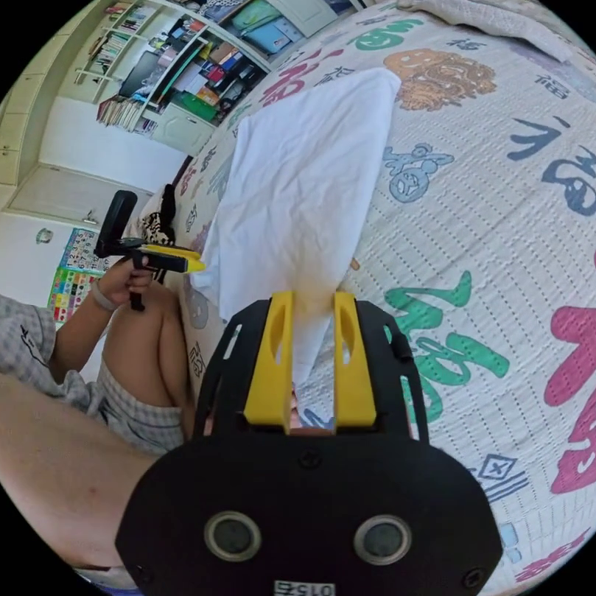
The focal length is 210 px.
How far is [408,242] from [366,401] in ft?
0.418

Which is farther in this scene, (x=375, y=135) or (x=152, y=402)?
(x=152, y=402)

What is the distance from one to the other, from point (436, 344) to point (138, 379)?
0.460 m

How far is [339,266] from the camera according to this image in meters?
0.173

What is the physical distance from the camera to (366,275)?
163mm

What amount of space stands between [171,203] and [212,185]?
0.318 metres

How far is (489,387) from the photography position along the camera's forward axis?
0.093m

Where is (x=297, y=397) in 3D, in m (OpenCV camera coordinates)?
(-0.002, 0.104, 0.204)

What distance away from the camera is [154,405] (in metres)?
0.317

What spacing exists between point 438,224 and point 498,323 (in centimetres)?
8.3

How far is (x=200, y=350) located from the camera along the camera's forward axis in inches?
14.21

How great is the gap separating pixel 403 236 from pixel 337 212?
0.202 feet

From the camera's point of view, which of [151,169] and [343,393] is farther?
[151,169]

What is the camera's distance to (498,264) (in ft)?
0.319

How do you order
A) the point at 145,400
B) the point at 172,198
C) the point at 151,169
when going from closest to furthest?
the point at 145,400
the point at 172,198
the point at 151,169

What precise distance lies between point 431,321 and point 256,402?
126 millimetres

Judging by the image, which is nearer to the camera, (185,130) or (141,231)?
(141,231)

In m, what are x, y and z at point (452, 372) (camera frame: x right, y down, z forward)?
(0.105, 0.051, 0.112)

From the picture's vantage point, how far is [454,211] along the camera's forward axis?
0.390ft

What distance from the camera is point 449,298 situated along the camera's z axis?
0.119 m

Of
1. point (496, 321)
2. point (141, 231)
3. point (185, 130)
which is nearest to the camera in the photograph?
point (496, 321)

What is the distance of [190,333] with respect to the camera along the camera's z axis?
392mm

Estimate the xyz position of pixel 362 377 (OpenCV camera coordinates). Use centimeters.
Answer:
(2.3, 2.9, 7.0)
